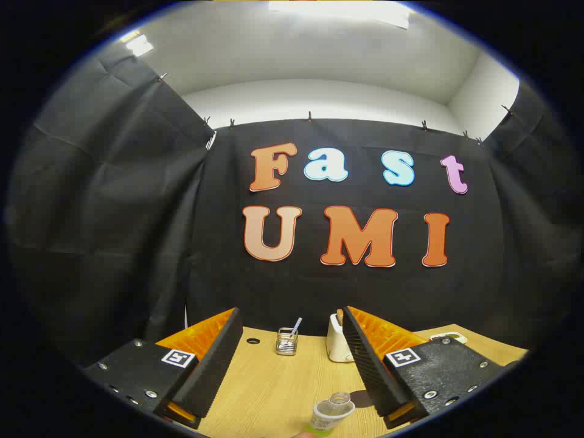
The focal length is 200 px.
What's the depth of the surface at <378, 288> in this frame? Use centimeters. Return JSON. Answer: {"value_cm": 77.0}
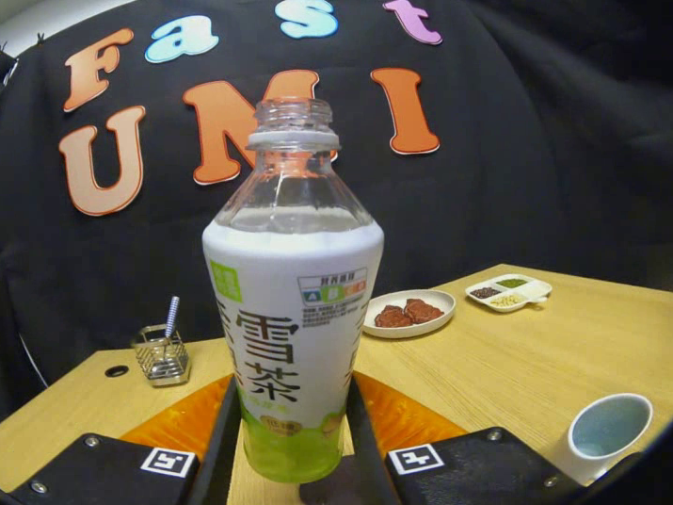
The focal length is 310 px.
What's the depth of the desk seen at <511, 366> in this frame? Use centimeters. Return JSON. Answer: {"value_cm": 33.1}
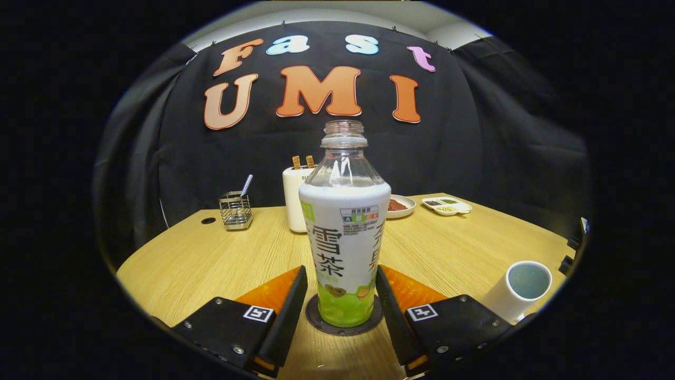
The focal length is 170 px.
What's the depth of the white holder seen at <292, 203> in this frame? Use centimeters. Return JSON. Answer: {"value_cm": 35.9}
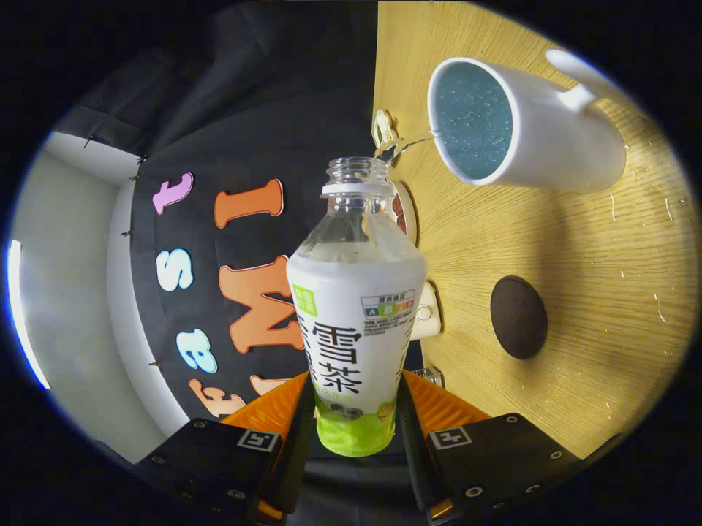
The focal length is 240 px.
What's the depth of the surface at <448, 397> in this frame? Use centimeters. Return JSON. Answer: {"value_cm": 9.7}
